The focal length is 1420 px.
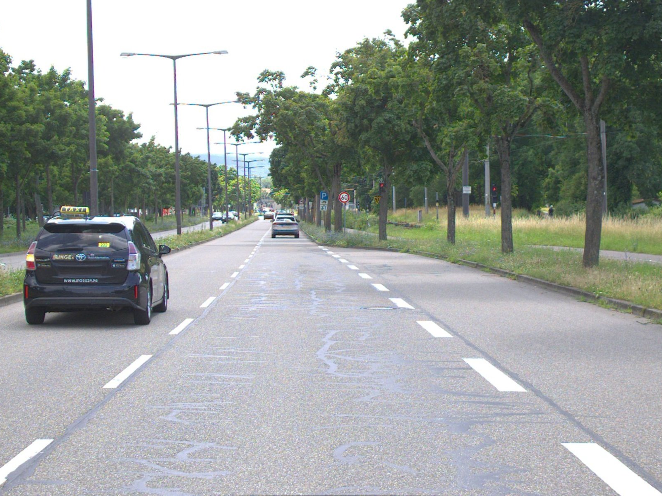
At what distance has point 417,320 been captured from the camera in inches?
853

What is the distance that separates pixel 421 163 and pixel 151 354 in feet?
169

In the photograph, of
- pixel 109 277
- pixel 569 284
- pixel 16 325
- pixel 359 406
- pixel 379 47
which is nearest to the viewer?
pixel 359 406

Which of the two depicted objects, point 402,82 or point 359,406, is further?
point 402,82

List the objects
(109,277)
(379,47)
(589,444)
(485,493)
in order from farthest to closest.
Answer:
(379,47), (109,277), (589,444), (485,493)

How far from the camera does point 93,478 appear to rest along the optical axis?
8.41 metres

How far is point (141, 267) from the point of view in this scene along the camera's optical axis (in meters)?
18.9

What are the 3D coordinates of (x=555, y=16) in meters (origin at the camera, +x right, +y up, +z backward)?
(5.73, 5.89, -36.28)

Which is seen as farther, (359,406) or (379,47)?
(379,47)

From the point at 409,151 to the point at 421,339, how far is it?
50.9 m

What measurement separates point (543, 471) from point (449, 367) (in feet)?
19.9

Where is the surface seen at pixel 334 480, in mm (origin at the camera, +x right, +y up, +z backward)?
(24, -1365, -8357)

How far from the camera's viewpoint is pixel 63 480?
832 centimetres

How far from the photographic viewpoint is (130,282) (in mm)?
18873

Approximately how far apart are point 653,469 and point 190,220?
66.4 m

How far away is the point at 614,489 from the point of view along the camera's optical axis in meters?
8.16

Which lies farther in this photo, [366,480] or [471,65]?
[471,65]

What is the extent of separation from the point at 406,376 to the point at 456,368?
101 cm

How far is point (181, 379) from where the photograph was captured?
44.3 feet

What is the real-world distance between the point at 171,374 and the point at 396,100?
2130 inches

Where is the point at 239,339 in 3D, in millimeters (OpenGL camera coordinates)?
(-1167, -1157, -18051)

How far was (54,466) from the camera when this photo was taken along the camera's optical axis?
8.77 meters

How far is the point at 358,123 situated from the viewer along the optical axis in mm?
66764
